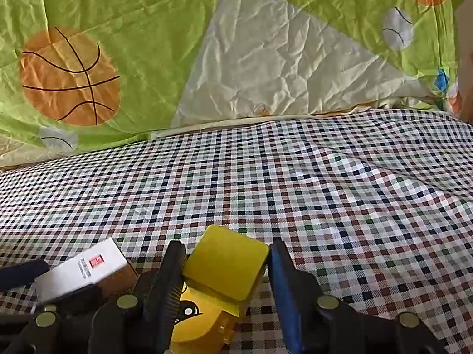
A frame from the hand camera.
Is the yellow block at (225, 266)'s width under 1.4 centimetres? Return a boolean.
false
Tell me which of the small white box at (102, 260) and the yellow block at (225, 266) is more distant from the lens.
the small white box
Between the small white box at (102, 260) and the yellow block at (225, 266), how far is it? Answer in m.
~0.115 metres
